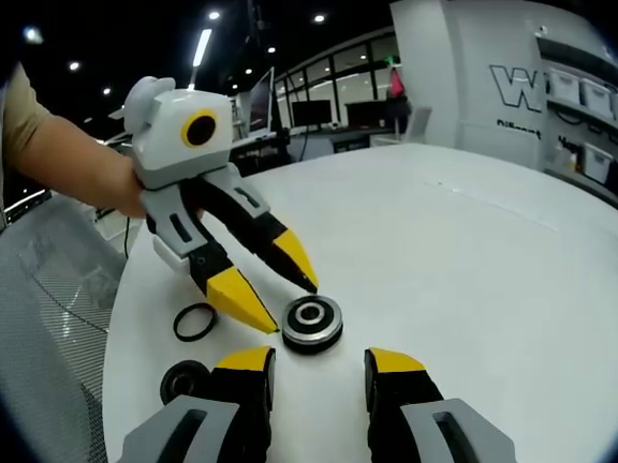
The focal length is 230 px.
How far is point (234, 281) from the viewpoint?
0.401 feet

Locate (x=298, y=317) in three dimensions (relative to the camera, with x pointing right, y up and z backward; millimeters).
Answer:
(-7, -56, -141)

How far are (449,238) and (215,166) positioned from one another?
0.256 meters

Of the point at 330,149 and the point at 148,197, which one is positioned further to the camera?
the point at 330,149

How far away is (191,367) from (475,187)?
52.7 cm

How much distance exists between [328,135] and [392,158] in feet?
4.448

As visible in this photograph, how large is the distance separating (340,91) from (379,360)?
13.125ft

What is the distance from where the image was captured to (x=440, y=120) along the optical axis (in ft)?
5.331

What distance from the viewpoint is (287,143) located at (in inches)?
30.71

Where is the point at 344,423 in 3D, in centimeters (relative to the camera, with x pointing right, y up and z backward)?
(1.8, -10.4, -8.9)

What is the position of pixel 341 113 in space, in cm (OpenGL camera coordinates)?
(53.1, 200.8, -343.2)

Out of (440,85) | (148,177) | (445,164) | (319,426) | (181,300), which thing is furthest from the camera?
(440,85)

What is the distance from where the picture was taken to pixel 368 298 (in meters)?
0.174

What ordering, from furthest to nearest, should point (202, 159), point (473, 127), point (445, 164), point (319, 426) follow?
point (473, 127)
point (445, 164)
point (202, 159)
point (319, 426)

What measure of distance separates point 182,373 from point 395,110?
2.396 metres

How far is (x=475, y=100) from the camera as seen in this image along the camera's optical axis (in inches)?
53.26

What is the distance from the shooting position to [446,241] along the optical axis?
225 mm

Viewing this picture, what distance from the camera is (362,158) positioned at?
0.690 meters

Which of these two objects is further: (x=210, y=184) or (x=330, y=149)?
(x=330, y=149)

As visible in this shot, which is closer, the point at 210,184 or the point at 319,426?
the point at 319,426

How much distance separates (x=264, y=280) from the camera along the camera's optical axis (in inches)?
8.45

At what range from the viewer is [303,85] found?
12.334ft

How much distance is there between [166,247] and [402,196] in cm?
35.1
